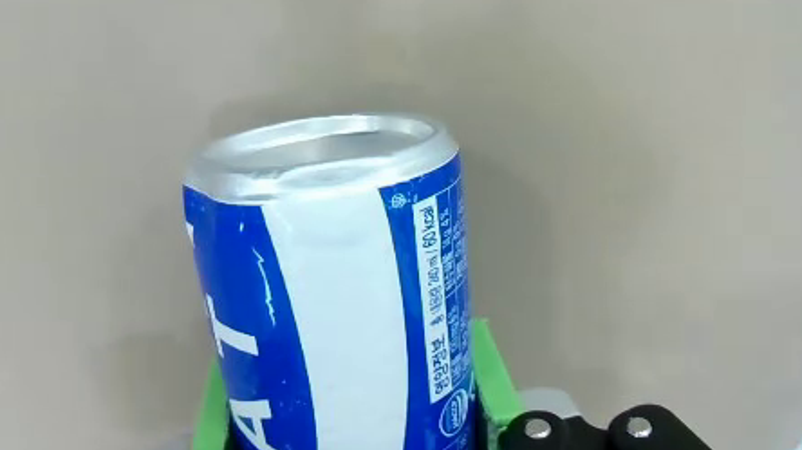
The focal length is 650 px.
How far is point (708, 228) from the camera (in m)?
0.163
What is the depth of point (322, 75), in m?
0.149
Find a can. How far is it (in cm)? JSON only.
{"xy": [327, 221], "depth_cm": 9.8}
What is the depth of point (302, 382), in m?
0.103
